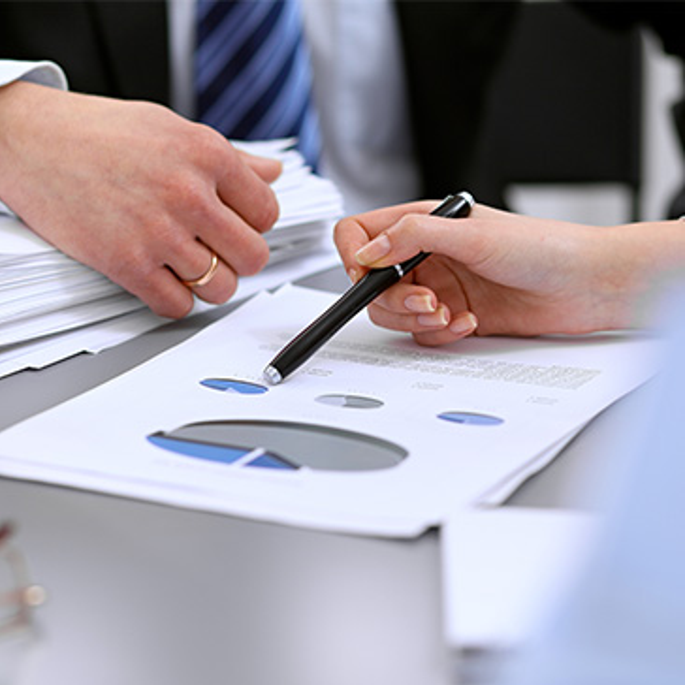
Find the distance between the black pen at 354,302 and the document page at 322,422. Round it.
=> Approximately 11 centimeters
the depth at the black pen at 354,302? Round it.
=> Approximately 75 centimeters
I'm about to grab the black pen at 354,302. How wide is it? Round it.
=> Approximately 1 centimeter
